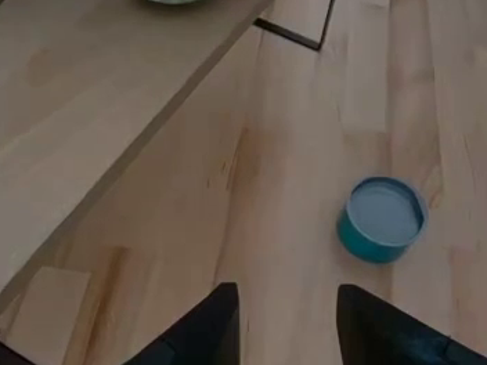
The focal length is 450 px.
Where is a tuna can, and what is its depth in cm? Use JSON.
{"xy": [381, 216], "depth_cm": 34.7}
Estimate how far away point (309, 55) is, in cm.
45.9
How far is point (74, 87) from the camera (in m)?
0.22
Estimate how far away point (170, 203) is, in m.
0.36
